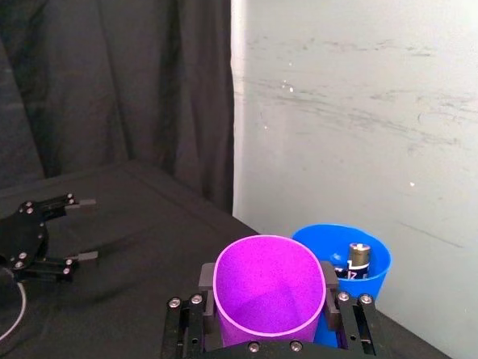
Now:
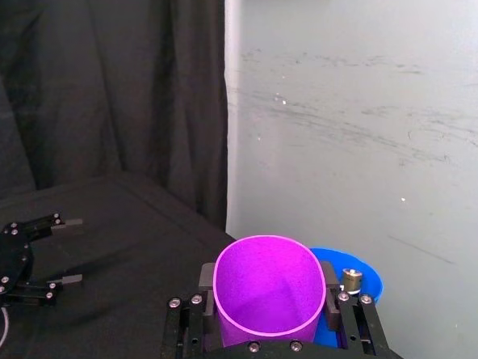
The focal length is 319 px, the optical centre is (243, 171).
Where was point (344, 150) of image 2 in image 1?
[352, 136]
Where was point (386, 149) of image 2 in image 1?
[395, 134]
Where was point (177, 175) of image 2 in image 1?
[183, 165]
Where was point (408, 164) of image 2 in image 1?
[418, 148]
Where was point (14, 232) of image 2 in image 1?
[30, 211]
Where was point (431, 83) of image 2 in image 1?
[441, 66]
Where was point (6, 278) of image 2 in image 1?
[24, 254]
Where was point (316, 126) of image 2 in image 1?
[324, 113]
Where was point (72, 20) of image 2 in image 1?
[79, 7]
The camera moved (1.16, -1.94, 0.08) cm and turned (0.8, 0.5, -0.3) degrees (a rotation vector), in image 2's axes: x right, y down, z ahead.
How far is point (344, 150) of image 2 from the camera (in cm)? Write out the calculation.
Match in image 1: (352, 136)
Lens distortion: small
Corrected for the turn = (352, 136) rotated by (-0.8, -0.5, 0.3) degrees = (349, 141)
Parallax in y = 141 - 150 = -9 px, too small to triangulate
Depth by eye ≈ 68.4 cm
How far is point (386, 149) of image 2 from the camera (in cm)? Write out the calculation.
Match in image 1: (395, 134)
Lens distortion: small
Corrected for the turn = (395, 134) rotated by (-0.8, -0.5, 0.3) degrees = (392, 139)
Parallax in y = 139 - 149 = -10 px
Pixels from centre = 139 - 171 = -32 px
Depth = (focal length * move down - pixels from centre * move ahead) / parallax = (319 * (-1.94) - (-32) * 0.08) / (-10) = (-618.86 - (-2.56)) / (-10) = -616.3 / (-10) = 61.6 cm
